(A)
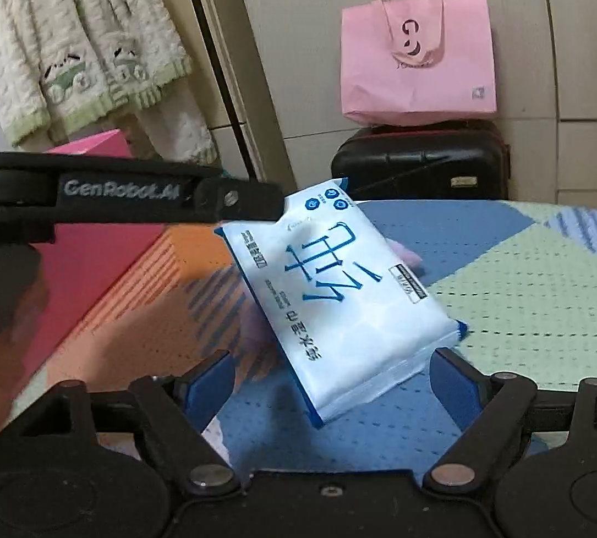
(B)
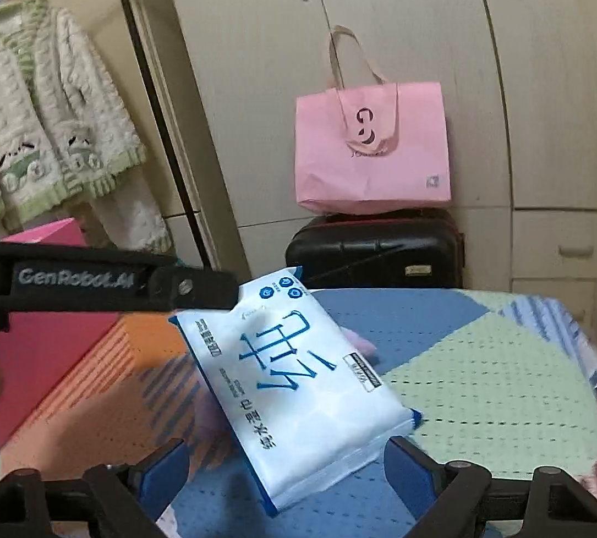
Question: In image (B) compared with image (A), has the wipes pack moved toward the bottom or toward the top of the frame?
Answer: toward the bottom

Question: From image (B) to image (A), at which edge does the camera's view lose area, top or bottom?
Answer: top

